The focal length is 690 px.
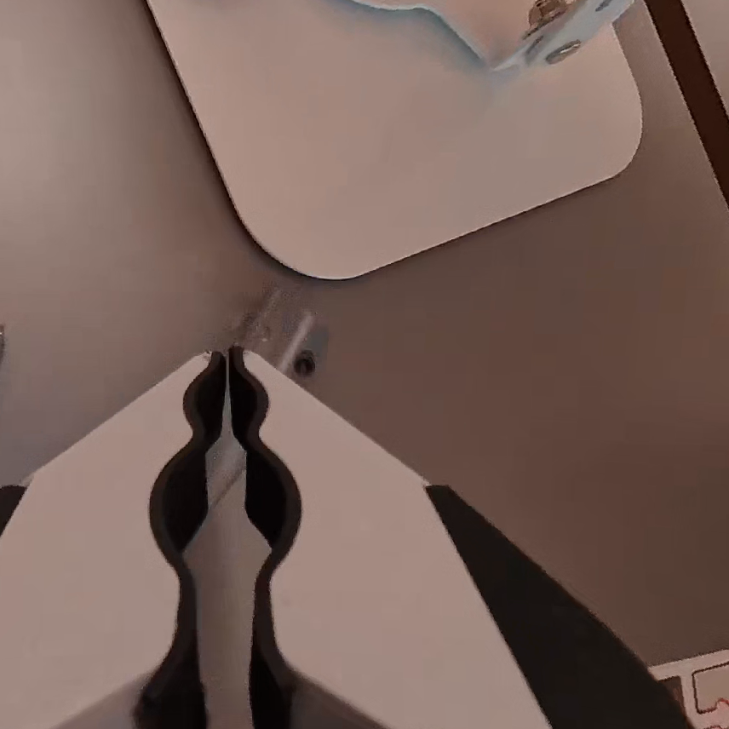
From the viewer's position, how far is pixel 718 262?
0.296 metres

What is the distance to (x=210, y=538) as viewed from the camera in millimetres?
173

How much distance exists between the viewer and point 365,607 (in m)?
0.077

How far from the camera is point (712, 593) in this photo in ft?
0.859

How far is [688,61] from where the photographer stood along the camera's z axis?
12.17 inches
